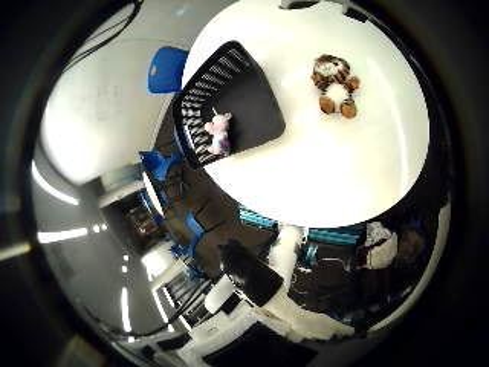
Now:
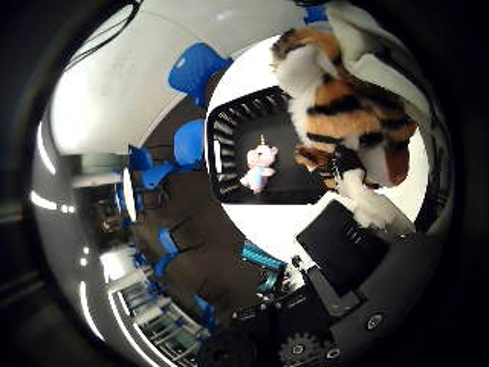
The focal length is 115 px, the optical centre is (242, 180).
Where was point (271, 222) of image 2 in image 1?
[246, 180]
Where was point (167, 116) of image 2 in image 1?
[166, 115]
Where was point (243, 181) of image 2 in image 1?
[210, 149]
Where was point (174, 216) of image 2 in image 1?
[198, 201]
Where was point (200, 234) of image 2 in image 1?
[222, 212]
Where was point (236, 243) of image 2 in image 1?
hidden
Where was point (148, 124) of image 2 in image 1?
[152, 128]
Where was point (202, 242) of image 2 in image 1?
[225, 219]
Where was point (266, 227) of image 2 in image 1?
[244, 185]
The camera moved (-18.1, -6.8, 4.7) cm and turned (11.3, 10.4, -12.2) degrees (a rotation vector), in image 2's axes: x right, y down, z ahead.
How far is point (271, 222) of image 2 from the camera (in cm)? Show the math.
In image 1: (246, 180)
Lens distortion: small
Without the rotation = (246, 180) rotated by (-11.3, -10.4, 12.2) degrees = (222, 202)
Shift in x = 222 - 271 = -49 px
Pixels from centre = 222 - 242 = -20 px
Depth = (focal length · move right - pixels from centre · move ahead) / shift = (115 · (-18.1) - (-20) · 4.7) / (-49) = (-2081.5 - (-94)) / (-49) = -1987.5 / (-49) = 40.6 cm
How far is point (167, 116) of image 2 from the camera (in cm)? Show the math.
In image 1: (166, 115)
Lens distortion: too large to triangulate
Estimated depth ≈ 209.4 cm
